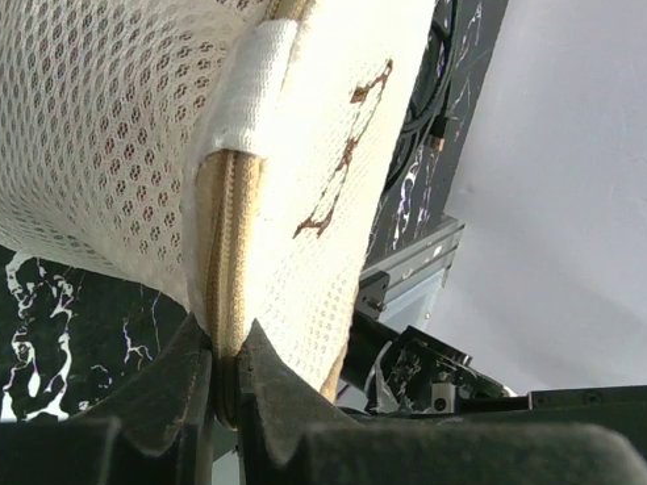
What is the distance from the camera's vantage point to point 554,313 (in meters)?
0.70

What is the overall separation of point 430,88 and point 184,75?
0.41m

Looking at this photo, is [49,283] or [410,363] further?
[410,363]

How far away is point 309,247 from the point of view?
16.8 centimetres

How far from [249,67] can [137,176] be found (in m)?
0.05

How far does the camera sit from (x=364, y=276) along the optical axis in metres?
0.57

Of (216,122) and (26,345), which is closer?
(216,122)

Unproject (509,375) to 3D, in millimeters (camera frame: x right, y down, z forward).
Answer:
(228, 166, 745)

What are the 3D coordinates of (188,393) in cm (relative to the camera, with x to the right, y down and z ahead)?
(-2.1, 2.4, 8.7)

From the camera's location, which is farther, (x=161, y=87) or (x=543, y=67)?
(x=543, y=67)

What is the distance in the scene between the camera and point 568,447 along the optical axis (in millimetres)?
35

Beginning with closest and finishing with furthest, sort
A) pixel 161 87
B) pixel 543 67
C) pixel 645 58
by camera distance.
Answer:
pixel 161 87 → pixel 645 58 → pixel 543 67

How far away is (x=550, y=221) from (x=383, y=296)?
0.694 ft

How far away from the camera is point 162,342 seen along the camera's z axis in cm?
33.9

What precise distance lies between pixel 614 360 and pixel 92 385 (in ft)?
1.91

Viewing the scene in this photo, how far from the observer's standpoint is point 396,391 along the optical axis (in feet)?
1.51

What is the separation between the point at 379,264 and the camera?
0.59 meters

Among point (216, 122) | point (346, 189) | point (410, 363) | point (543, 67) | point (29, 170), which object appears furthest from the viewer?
point (543, 67)

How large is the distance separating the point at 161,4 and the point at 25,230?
9.7cm

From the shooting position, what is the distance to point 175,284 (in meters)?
0.15

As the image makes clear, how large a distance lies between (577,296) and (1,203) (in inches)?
25.13

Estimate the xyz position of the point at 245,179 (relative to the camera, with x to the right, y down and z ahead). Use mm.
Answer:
(-15, -12, 111)

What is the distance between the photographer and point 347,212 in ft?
0.61
